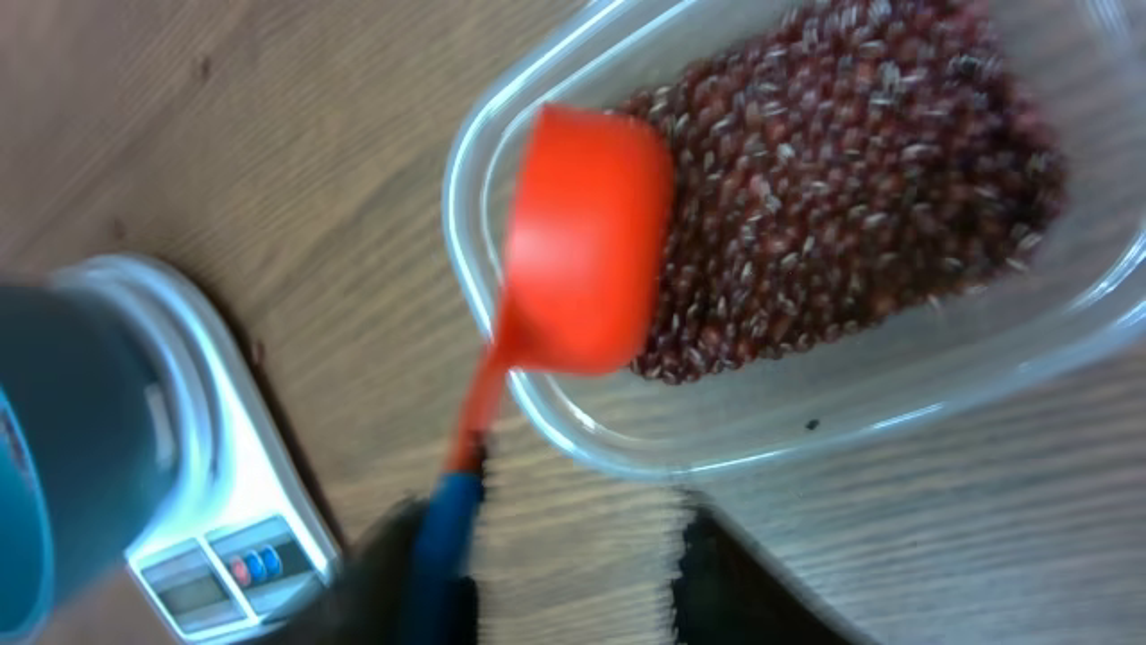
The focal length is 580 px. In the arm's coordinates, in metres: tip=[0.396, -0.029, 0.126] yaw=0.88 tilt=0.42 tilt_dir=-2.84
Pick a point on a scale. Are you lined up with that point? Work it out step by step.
Scale: at (233, 556)
Where the gripper would land: (682, 368)
Offset right in the image ≈ -0.237 m
Offset up in the image ≈ -0.135 m
Image right, in the arm's axes = (cos(yaw), sin(yaw)) = (cos(0.88), sin(0.88)) = (0.637, 0.771)
Image up, in the arm's axes = (-sin(yaw), cos(yaw)) = (-0.771, 0.637)
Move = offset right × image right + offset up × image up = -0.237 × (0.637, 0.771) + (-0.135) × (-0.771, 0.637) = (-0.047, -0.269) m
Target = tip + move = (0.396, -0.029) + (-0.047, -0.269) = (0.349, -0.298) m
Length of the move = √((-0.047)² + (-0.269)²) = 0.273 m
Lined up (within 0.02 m)? 0.273 ≥ 0.02, so no
